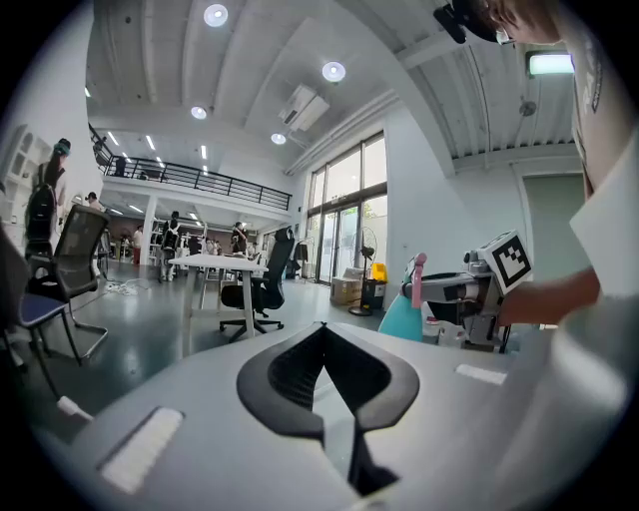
Estimate depth: pixel (x=192, y=285).
=> 69 centimetres
Estimate depth: pixel (x=279, y=328).
=> 153 centimetres
Estimate depth: pixel (x=411, y=159).
=> 241 centimetres
